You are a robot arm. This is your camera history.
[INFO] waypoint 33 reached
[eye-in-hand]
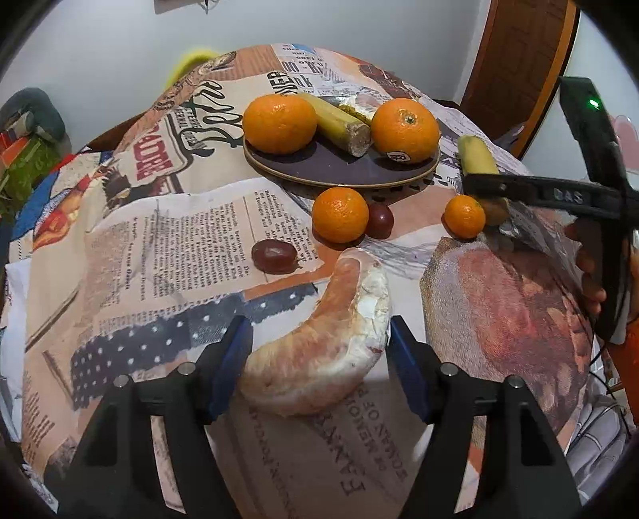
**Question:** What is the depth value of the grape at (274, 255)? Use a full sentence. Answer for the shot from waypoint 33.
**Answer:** The grape at (274, 255) sits 135 mm from the camera.

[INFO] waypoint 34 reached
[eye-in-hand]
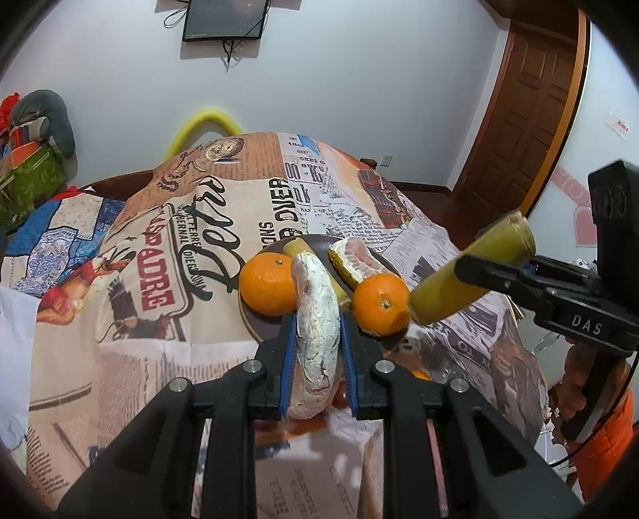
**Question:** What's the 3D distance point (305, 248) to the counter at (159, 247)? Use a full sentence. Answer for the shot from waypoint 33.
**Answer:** Going straight from point (305, 248) to the counter at (159, 247) covers 98 mm.

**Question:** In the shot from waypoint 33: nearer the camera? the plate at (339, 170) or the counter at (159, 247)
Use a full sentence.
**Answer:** The nearer to the camera, of the plate at (339, 170) and the counter at (159, 247), is the counter.

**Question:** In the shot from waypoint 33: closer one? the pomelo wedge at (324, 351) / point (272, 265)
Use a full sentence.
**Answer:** Of the pomelo wedge at (324, 351) and point (272, 265), the one in front from the camera's view is the pomelo wedge at (324, 351).

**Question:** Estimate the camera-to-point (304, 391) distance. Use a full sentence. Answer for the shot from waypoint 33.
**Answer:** In camera coordinates, point (304, 391) has a depth of 85 mm.

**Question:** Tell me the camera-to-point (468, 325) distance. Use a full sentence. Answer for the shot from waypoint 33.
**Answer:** In camera coordinates, point (468, 325) has a depth of 119 mm.

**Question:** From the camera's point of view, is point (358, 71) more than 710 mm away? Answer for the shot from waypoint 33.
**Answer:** no

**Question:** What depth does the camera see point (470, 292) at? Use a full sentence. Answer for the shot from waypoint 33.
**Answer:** The depth of point (470, 292) is 133 mm.

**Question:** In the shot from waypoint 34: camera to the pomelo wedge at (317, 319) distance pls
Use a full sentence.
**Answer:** The pomelo wedge at (317, 319) sits 104 mm from the camera.

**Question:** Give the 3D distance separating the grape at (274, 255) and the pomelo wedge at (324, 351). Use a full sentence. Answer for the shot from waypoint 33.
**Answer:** The straight-line distance between the grape at (274, 255) and the pomelo wedge at (324, 351) is 64 mm.

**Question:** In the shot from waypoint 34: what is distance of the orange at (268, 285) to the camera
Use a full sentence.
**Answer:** The range from the camera to the orange at (268, 285) is 217 mm.

